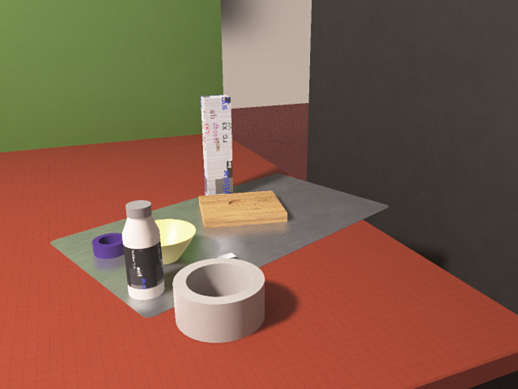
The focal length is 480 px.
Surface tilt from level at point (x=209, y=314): 90°
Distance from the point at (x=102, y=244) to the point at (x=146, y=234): 16.5 cm
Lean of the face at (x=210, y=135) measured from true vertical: 0°
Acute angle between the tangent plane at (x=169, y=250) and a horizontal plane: 60°
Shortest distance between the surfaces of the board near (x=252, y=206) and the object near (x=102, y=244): 13.2 cm
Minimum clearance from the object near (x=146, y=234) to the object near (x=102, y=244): 9.1 cm
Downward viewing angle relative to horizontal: 20°
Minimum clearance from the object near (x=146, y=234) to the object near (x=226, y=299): 4.0 cm
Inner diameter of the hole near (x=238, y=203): 3.6 cm
